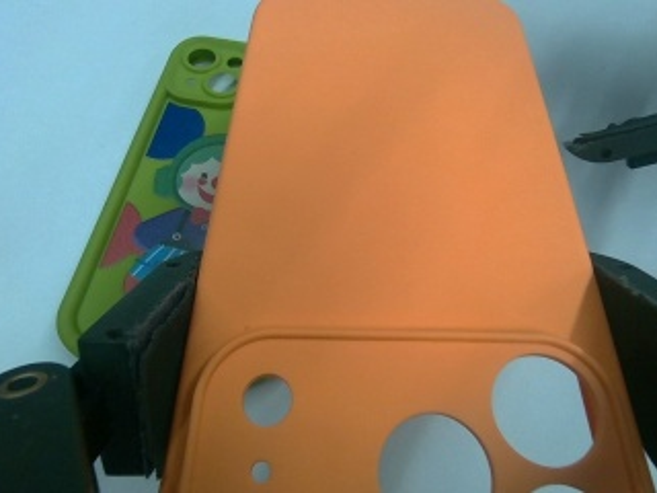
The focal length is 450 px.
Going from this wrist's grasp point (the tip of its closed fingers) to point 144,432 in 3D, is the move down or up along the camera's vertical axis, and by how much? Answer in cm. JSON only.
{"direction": "down", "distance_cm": 1.9}

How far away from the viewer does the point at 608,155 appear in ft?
0.46

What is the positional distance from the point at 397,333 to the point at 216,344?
3.0cm

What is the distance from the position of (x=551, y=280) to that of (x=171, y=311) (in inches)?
2.56

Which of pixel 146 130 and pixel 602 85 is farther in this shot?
pixel 602 85

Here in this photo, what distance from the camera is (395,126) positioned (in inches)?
3.69

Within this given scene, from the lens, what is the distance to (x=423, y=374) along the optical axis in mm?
70

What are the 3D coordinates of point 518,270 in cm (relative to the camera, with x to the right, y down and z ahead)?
(3.4, 0.4, 7.8)

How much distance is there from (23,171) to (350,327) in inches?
7.03

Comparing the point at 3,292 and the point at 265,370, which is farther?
the point at 3,292

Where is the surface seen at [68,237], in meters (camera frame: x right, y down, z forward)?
(-0.100, -0.004, 0.177)

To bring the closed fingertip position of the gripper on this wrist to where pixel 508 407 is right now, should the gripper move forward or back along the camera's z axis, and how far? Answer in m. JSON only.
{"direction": "forward", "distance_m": 0.042}

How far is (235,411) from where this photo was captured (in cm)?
7.0

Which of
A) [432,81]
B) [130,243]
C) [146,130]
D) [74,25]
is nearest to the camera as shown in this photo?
[432,81]

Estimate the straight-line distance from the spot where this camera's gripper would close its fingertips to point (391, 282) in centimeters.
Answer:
3.6

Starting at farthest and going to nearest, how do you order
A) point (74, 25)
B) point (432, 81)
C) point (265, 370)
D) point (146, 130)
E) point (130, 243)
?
1. point (74, 25)
2. point (146, 130)
3. point (130, 243)
4. point (432, 81)
5. point (265, 370)

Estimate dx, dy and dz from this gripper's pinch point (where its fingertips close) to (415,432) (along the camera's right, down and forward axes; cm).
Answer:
(1.4, 5.6, 3.7)

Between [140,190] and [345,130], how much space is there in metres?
0.11

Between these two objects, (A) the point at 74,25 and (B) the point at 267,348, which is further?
(A) the point at 74,25

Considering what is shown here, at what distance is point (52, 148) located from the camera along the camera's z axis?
195 millimetres

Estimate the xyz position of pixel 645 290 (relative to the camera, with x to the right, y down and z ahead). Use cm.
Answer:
(5.1, 0.7, 6.8)

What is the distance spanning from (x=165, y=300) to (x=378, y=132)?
0.175 ft

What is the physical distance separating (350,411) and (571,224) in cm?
5.4

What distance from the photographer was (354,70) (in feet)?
0.33

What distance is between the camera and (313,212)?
0.279 ft

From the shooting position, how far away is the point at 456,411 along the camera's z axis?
0.07 metres

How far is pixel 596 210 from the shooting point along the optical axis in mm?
193
